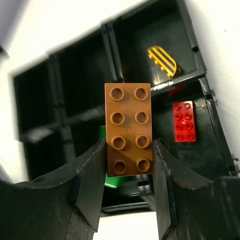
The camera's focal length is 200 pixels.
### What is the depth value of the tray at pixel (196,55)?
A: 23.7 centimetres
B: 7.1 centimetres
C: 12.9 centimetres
A

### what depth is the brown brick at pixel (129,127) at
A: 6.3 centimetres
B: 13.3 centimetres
B

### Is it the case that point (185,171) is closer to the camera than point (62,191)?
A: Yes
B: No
B

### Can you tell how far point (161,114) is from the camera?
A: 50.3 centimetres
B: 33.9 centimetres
B

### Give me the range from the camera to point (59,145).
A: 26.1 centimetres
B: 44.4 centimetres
B

